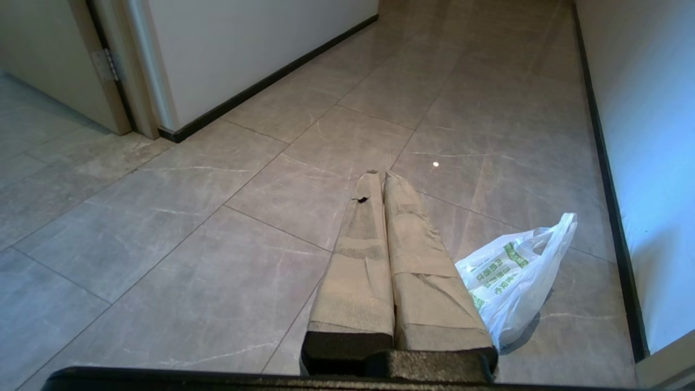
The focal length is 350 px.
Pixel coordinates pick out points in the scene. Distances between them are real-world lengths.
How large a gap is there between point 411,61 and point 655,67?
1.206m

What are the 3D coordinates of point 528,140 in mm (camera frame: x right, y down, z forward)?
(839, -283, 1627)

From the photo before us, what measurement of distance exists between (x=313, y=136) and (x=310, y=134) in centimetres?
1.8

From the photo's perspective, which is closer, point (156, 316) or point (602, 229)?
point (156, 316)

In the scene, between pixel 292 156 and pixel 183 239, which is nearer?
pixel 183 239

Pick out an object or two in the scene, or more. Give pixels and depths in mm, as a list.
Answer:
- trash bag [516,277]: 820 mm

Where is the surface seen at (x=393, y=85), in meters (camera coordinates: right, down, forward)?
(0.252, -0.628, 1.904)

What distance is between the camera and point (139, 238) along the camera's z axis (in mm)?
991

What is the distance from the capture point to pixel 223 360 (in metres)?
0.776

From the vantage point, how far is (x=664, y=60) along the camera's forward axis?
1.315 m

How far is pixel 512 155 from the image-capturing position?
152.7 cm

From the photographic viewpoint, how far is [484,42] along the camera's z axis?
262.2cm

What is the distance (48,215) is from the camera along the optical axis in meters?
1.014

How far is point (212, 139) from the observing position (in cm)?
136.9

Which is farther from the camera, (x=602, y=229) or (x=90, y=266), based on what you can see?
(x=602, y=229)

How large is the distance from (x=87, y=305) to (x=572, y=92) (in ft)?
8.205

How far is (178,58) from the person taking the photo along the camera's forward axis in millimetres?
1202

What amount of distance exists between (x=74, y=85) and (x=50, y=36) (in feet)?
0.538
